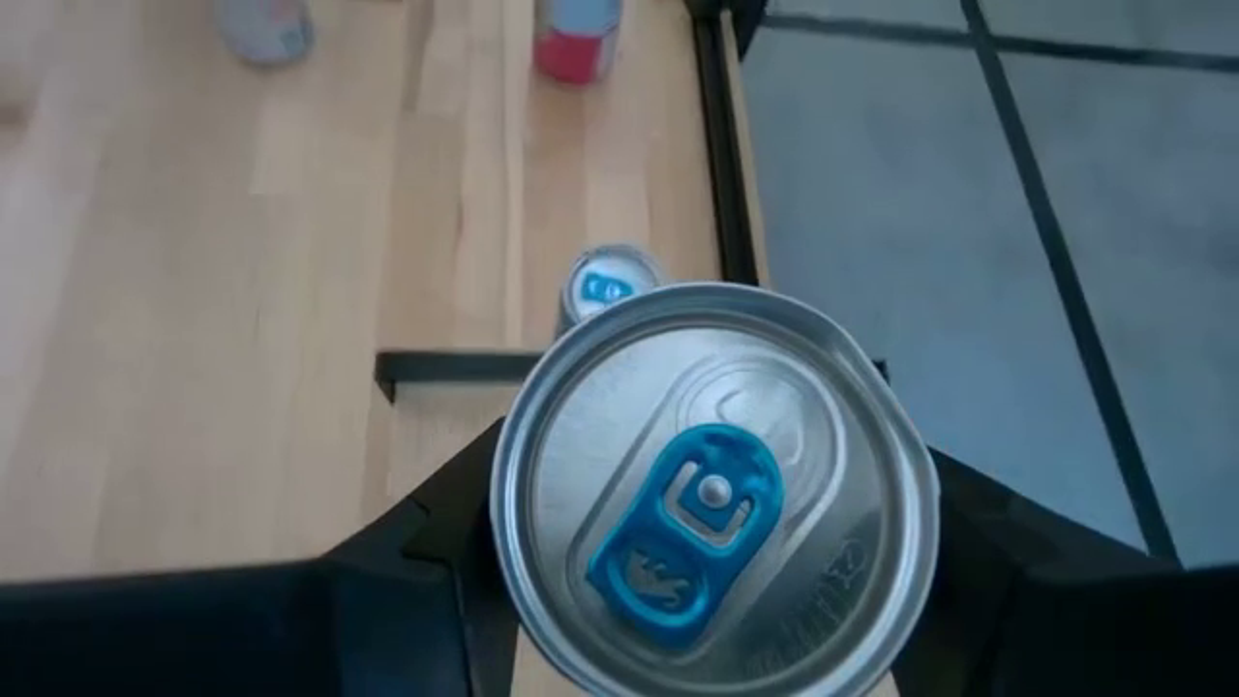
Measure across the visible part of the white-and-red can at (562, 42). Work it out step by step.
Real span ≈ 5.8 cm
Edge pixels: (535, 42), (614, 42)
Span in pixels = 614 − 535 = 79 px
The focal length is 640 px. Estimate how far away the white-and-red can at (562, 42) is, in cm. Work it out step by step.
Depth = focal length × real span / span in pixels = 640 × 5.8 / 79 = 47.0 cm
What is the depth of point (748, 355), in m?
0.081
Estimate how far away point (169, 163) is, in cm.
41.1
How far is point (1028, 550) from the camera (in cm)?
6.6
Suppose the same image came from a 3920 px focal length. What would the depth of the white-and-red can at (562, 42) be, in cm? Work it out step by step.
Depth = focal length × real span / span in pixels = 3920 × 5.8 / 79 = 287.8 cm
